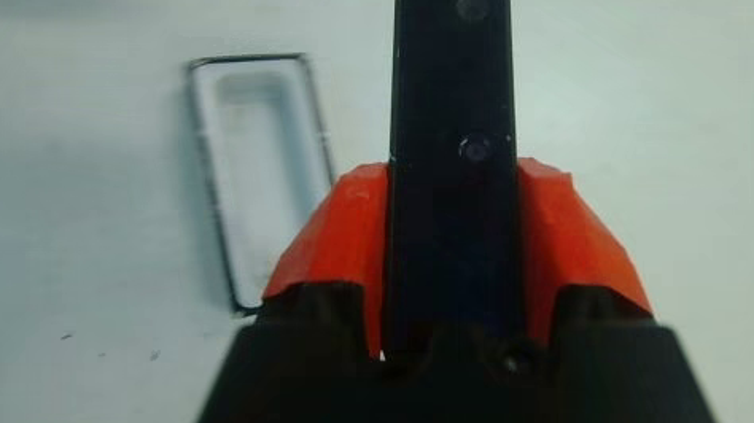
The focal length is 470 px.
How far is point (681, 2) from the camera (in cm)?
32.2
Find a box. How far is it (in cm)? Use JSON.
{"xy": [263, 177], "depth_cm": 21.4}
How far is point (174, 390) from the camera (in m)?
0.19
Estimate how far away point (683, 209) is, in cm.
29.1
